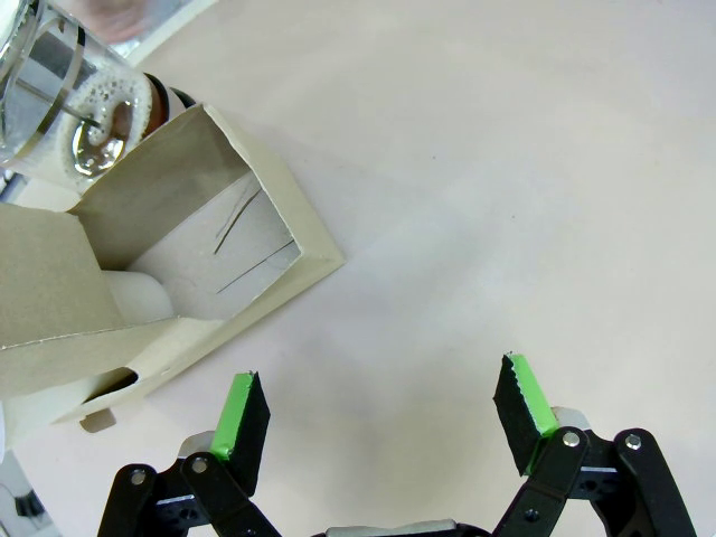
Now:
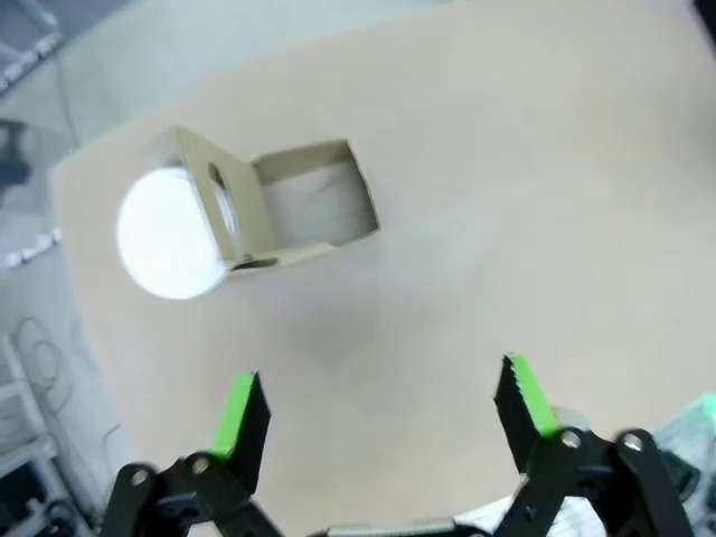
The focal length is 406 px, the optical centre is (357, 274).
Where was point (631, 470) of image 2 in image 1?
on the gripper
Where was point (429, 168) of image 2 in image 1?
[391, 127]
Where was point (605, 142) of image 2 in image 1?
[638, 21]
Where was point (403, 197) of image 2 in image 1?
[363, 187]
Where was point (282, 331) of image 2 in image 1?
hidden
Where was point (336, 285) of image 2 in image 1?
[295, 367]
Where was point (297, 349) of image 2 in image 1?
[267, 480]
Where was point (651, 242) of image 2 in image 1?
out of view
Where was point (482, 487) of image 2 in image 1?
out of view
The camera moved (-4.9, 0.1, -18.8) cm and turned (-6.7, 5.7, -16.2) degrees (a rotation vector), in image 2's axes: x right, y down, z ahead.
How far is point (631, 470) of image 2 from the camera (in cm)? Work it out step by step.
Match in image 1: it moves with the camera, so can't triangulate
Estimated depth ≈ 7.4 cm
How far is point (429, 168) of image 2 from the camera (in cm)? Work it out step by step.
Match in image 1: (391, 127)
Lens distortion: too large to triangulate
Estimated depth ≈ 41.9 cm
